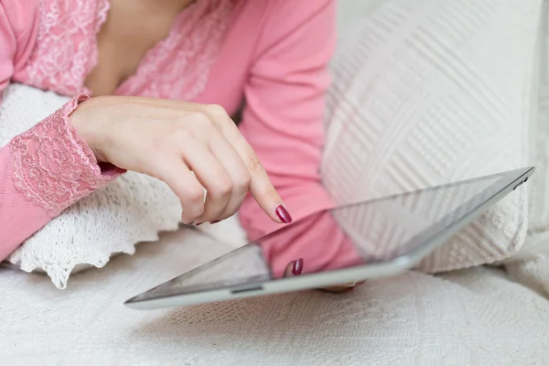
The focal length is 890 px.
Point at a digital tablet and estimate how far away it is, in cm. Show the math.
Location: (367, 233)
Edges: (128, 305), (532, 173)
Span in pixels = √((532 − 128)² + (305 − 173)²) = 425 px
Actual span ≈ 27.3 cm
Depth = focal length × actual span / span in pixels = 890 × 27.3 / 425 = 57.2 cm
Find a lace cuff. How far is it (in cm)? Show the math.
Location: (57, 163)
Edges: (44, 119), (68, 206)
Span in pixels = √((68 − 44)² + (206 − 119)²) = 90 px
Actual span ≈ 6.7 cm
Depth = focal length × actual span / span in pixels = 890 × 6.7 / 90 = 66.3 cm
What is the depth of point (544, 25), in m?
0.840
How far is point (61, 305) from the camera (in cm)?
67.3
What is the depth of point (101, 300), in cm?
68.0
